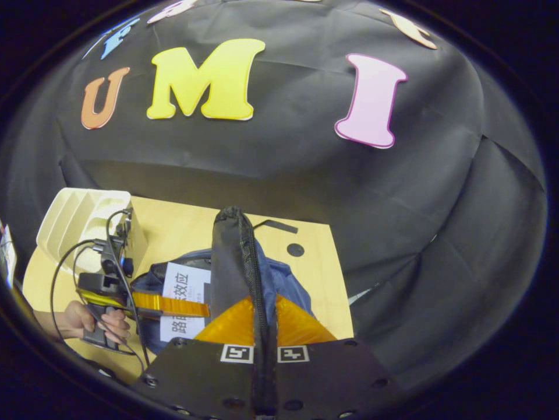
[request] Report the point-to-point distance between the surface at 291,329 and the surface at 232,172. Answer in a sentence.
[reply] I'd say 54.1 centimetres.
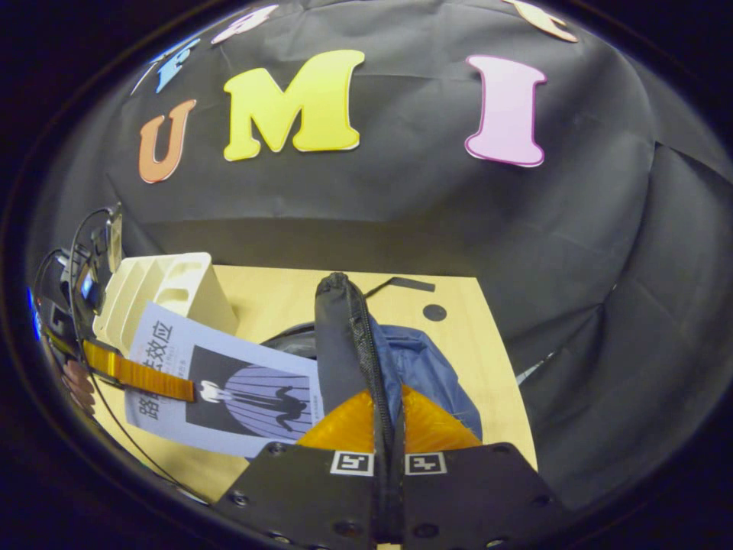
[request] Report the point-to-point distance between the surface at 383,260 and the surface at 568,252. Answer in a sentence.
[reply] I'd say 49.3 centimetres.
